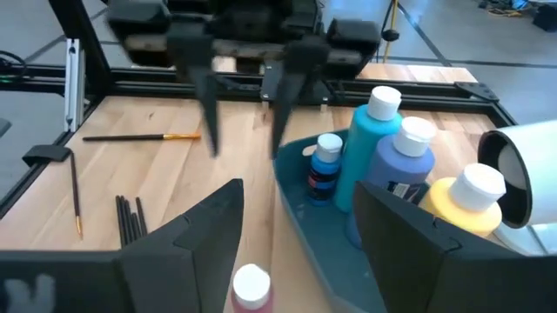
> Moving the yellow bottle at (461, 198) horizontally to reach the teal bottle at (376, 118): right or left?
Left
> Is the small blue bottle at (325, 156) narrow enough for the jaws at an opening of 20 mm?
No
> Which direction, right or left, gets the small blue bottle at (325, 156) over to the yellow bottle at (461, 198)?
Right
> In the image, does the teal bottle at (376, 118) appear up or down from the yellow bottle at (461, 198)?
Up
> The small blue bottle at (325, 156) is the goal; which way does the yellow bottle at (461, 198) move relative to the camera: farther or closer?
Farther
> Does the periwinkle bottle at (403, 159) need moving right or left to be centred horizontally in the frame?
Left
